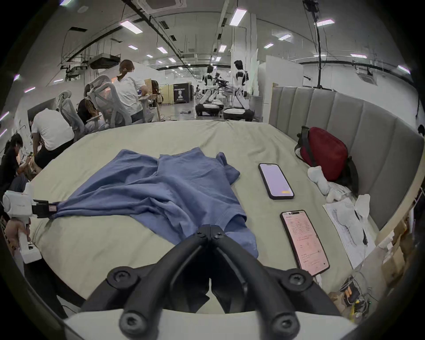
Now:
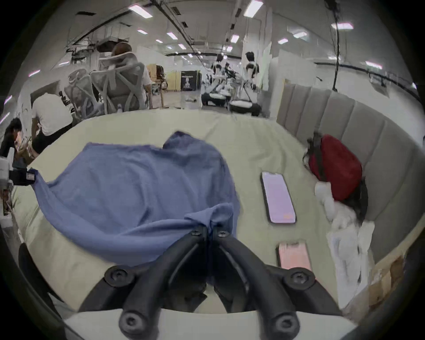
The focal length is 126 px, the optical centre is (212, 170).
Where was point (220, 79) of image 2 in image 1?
[212, 90]
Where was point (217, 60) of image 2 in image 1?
[208, 71]
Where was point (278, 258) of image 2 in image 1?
[283, 222]
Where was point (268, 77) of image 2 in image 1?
[257, 83]
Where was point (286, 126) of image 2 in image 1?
[277, 126]
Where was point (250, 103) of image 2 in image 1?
[243, 110]
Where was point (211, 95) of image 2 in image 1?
[205, 105]
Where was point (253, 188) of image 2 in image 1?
[253, 175]
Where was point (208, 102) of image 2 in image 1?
[203, 113]
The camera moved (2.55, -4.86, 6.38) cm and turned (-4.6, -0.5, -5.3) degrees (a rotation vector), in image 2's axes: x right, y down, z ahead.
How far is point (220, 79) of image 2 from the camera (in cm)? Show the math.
Same point in image 1: (212, 90)
Lens distortion: too large to triangulate
Estimated depth ≈ 290.0 cm
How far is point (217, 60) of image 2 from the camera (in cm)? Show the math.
Same point in image 1: (208, 71)
Lens distortion: too large to triangulate
Estimated depth ≈ 255.9 cm
